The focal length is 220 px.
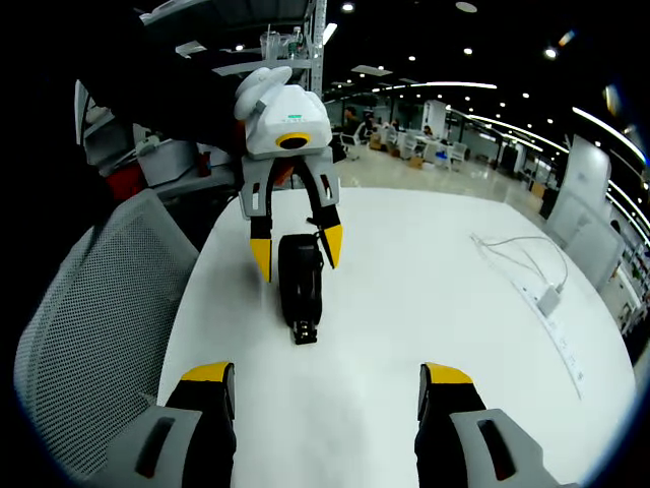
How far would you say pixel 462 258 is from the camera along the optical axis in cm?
34.5

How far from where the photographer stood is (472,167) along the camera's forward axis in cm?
407.2

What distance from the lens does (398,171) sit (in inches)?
137.02

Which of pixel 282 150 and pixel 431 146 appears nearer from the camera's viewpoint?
pixel 282 150

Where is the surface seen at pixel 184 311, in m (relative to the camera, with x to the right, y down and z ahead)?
(-0.193, 0.071, 0.239)

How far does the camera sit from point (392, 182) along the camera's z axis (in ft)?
9.82

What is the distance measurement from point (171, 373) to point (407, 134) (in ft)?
16.37

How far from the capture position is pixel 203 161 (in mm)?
931

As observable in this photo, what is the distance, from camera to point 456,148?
3.84 metres

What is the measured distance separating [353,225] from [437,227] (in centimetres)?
19.3

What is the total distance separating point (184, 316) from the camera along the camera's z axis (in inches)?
9.11

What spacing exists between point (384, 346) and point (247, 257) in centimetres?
24.5

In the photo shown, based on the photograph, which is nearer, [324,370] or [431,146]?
[324,370]

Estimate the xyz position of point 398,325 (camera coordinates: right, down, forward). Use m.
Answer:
(0.086, 0.080, 0.239)

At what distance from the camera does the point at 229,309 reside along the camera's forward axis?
25.0 cm

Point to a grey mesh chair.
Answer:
(91,305)

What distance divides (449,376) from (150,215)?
41.1 cm

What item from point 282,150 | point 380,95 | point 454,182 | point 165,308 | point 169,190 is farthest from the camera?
point 380,95
